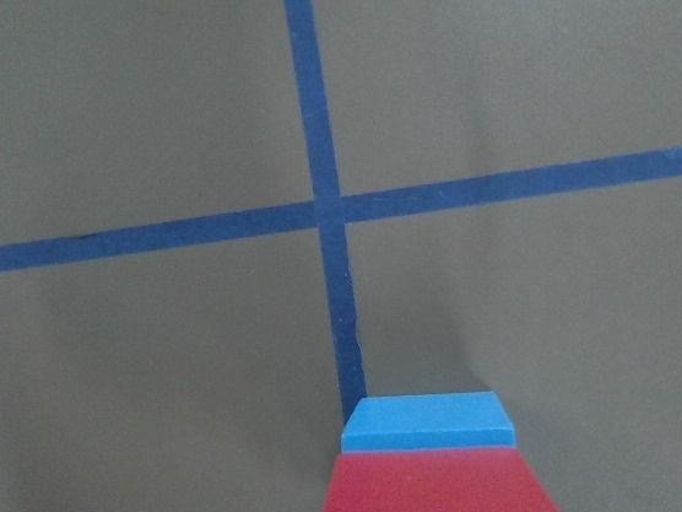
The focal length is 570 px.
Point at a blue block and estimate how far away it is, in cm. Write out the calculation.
Position in the image: (425, 422)
Edge pixels: (346, 425), (509, 419)
Size in pixels = √((509 − 346)² + (425 − 419)²) = 163 px
Real size ≈ 5.0 cm
Distance = focal length × real size ÷ size in pixels = 570 × 5.0 ÷ 163 = 17.5 cm
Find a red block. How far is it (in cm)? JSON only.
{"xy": [440, 508], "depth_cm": 13.6}
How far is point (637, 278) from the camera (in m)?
0.21
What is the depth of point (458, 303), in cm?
21.1
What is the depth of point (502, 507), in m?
0.14
